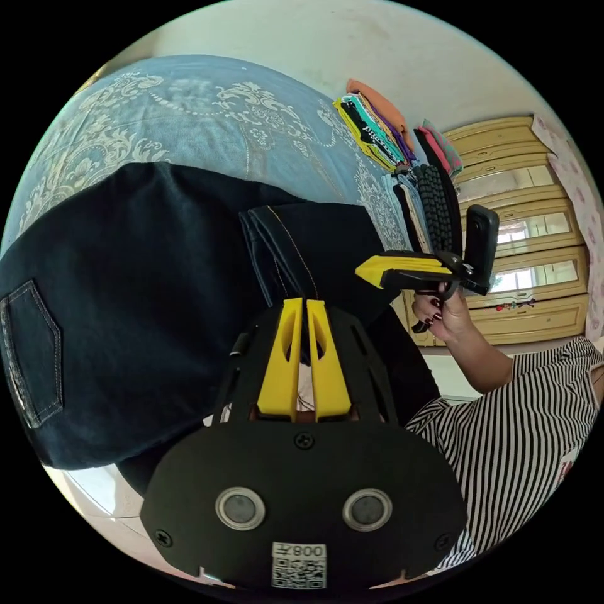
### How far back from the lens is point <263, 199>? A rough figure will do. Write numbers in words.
Twenty-nine centimetres

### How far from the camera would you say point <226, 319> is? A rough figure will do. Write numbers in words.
Twenty-three centimetres

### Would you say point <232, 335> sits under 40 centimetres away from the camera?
Yes

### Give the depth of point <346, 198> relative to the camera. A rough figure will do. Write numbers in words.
Fifty centimetres

